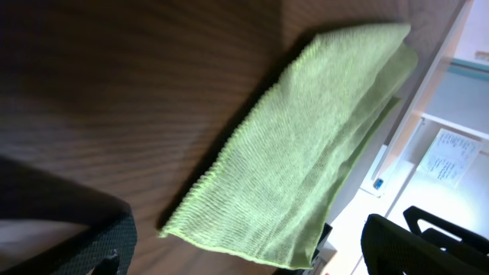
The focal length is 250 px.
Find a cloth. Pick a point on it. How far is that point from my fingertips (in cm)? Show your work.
Where the fingertips would meet: at (243, 226), depth: about 9.5 cm
Cloth: at (250, 214), depth: about 18.4 cm
Ahead = object depth - fingertip depth = 18.4 - 9.5 = 8.9 cm
Right of the fingertips: about 0.4 cm
Down from the fingertips: about 2.3 cm
Distance = sqrt(ahead^2 + right^2 + down^2) = sqrt(8.9^2 + 0.4^2 + 2.3^2) = 9.2 cm
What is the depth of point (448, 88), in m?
2.729
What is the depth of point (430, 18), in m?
0.429
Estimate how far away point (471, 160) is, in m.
2.798
